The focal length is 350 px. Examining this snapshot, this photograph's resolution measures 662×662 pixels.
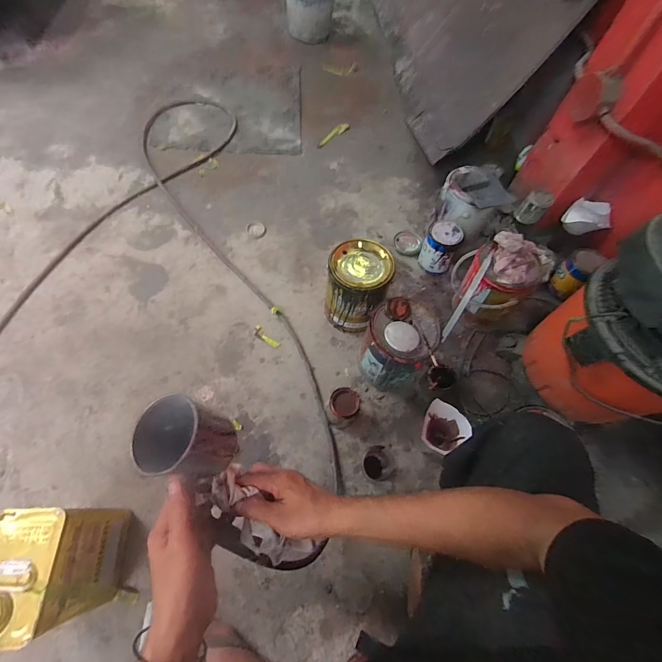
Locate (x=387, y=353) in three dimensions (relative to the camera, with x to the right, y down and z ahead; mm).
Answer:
(120, 48, 753)

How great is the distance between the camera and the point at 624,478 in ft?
2.959

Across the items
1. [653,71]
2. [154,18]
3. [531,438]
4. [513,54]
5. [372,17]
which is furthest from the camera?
[372,17]

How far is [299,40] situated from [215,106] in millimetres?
712

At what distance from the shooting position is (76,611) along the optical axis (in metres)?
0.582

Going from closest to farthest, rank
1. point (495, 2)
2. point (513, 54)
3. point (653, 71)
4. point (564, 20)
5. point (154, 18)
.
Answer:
point (653, 71)
point (564, 20)
point (513, 54)
point (495, 2)
point (154, 18)

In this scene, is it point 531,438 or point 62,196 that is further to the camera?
point 62,196

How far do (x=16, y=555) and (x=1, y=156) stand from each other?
52.61 inches

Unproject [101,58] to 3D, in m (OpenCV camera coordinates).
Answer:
(-1.001, -1.192, 1.538)

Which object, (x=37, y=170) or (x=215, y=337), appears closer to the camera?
(x=215, y=337)

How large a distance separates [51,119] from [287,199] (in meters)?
0.962

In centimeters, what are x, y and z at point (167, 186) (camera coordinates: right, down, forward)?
(-56.0, -49.5, 120.8)

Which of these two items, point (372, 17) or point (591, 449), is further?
point (372, 17)

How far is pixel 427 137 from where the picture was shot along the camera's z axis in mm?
1386

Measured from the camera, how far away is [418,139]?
142.6cm

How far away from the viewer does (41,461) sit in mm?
784

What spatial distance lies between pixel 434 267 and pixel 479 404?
0.422 metres

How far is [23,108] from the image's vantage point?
1338 mm

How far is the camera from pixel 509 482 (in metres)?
0.444

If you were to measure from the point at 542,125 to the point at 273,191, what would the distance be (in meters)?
0.921

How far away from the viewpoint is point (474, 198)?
3.379 ft

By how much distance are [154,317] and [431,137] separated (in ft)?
3.917

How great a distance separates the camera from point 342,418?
0.794 metres
